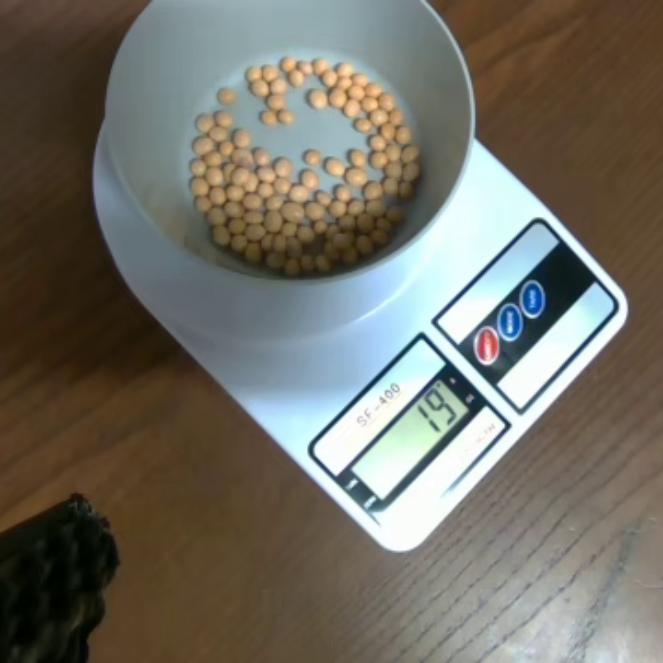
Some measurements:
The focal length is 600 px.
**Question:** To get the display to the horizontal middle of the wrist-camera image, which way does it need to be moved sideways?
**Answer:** Left

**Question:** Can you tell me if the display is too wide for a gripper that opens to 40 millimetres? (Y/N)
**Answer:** N

